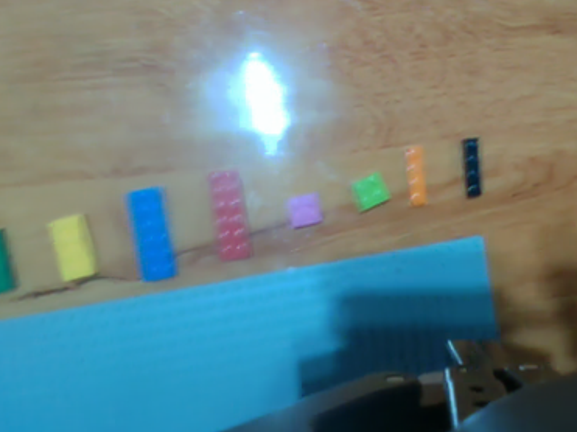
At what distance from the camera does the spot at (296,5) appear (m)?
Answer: 0.385
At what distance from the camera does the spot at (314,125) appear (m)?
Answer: 0.387
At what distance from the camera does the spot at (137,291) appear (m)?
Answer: 0.390
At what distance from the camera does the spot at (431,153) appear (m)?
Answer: 0.387
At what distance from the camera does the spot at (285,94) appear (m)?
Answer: 0.386
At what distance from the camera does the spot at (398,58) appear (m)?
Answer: 0.386
